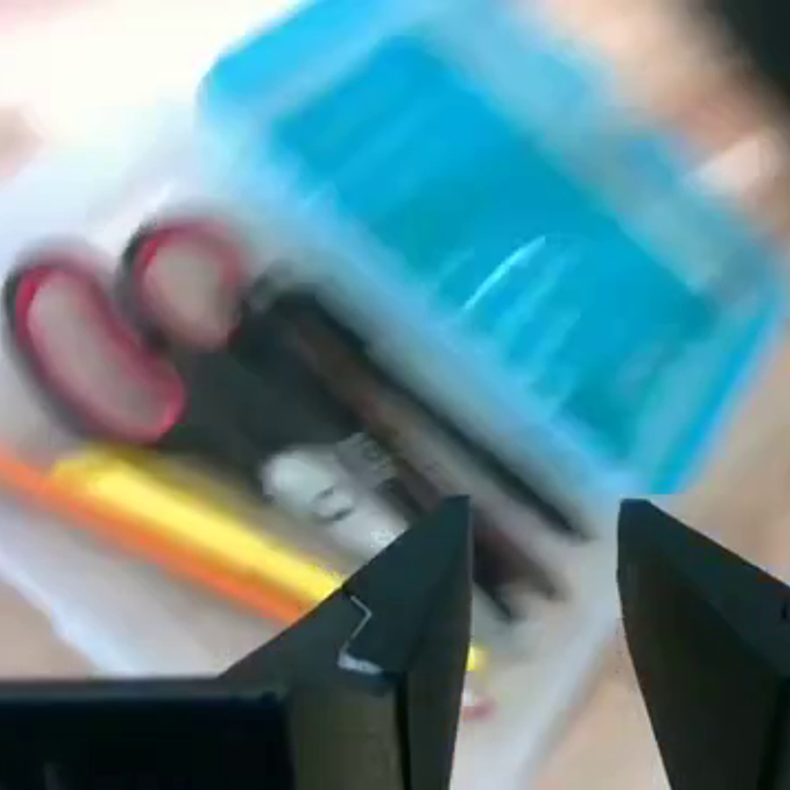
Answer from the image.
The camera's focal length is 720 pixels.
Input: Work out how far left or right the black pen seen at 453,426 is from the claw.
Output: Left by 0.8 inches
Input: Measure the sideways offset of the orange pen seen at 100,513 from the jaws.
Output: Left by 4.7 inches
Input: How far forward until the jaws are level with the yellow marker seen at 199,513?
Output: Around 3.6 inches
Input: For the yellow marker seen at 199,513, what's the left/right correction for the gripper?
Output: Left by 3.7 inches
Input: Suppose you drive the end effector forward by 6.6 inches. Would you still come up short of the orange pen seen at 100,513?
Output: No
